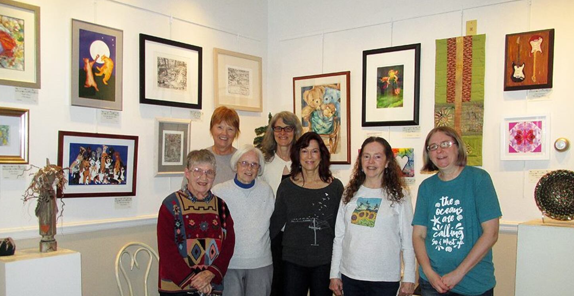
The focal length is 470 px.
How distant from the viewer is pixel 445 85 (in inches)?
146

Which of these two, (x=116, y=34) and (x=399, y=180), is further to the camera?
(x=116, y=34)

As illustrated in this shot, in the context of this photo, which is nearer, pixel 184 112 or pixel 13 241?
pixel 13 241

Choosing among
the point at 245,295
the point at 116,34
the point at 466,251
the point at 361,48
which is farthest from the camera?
the point at 361,48

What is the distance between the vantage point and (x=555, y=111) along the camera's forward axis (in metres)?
3.26

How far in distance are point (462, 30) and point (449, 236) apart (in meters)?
1.90

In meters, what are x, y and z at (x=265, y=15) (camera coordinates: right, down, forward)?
(-0.22, -1.35, 4.82)

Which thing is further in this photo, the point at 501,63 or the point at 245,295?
the point at 501,63

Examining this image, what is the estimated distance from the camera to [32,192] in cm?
292

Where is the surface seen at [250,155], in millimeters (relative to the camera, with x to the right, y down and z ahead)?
(-219, 48, 2864)

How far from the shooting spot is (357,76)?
4211 millimetres

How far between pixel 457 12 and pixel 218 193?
7.62 feet

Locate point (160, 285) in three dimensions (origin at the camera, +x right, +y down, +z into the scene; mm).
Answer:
(-688, 750, 2564)

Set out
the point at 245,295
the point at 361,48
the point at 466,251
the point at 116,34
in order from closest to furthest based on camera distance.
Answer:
the point at 466,251
the point at 245,295
the point at 116,34
the point at 361,48

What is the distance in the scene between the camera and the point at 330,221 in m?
2.83

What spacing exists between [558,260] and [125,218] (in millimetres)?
2850

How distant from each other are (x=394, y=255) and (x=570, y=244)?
1.00 meters

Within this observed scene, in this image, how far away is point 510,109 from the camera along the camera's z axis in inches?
136

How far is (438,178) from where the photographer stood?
8.52 ft

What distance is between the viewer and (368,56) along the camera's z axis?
4.10m

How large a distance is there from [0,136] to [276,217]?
1724mm

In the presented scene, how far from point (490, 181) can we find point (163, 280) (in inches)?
70.7

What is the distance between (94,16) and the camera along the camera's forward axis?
3.28 metres
